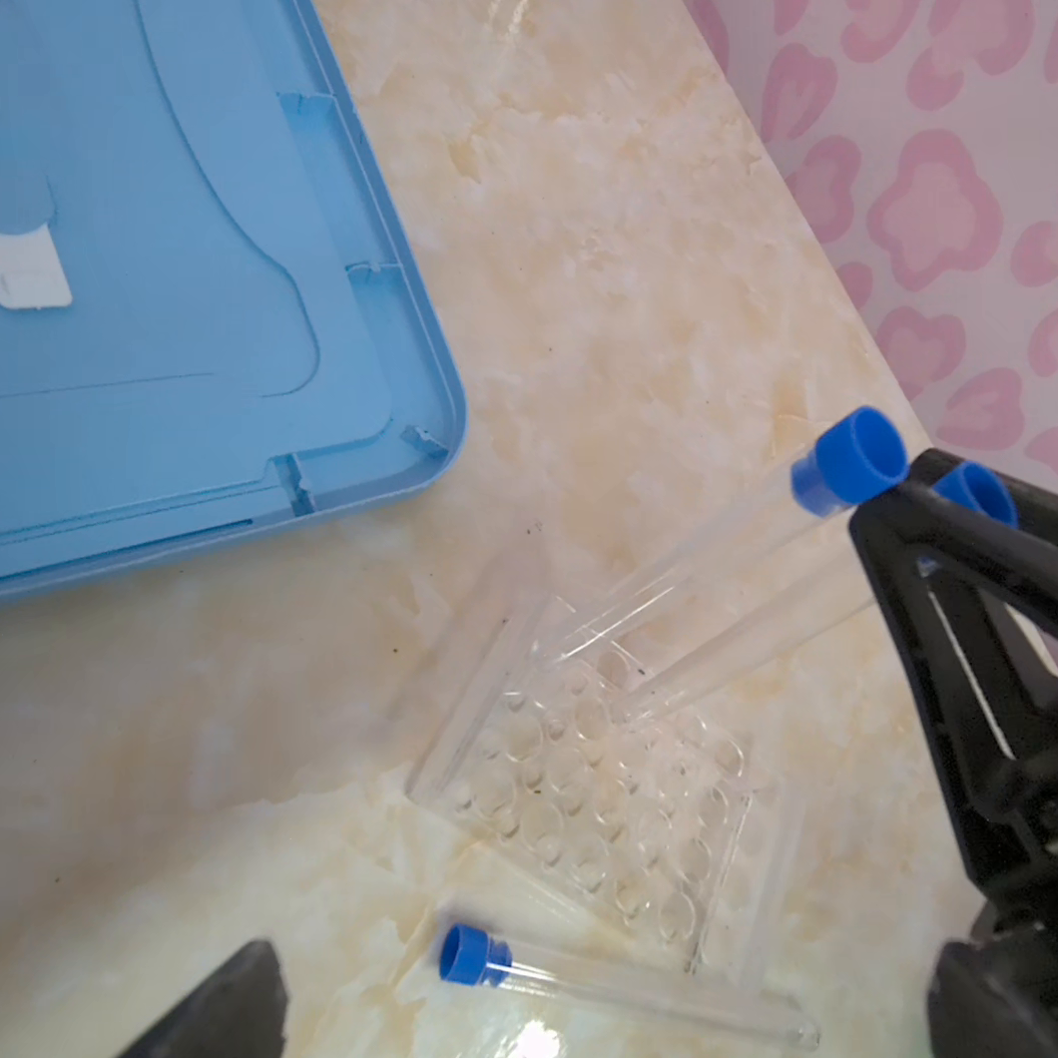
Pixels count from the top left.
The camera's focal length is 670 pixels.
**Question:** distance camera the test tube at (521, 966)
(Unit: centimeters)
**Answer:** 23 cm

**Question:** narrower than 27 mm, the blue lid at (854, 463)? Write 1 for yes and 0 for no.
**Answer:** 1

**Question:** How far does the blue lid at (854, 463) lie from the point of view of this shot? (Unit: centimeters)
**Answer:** 13 cm

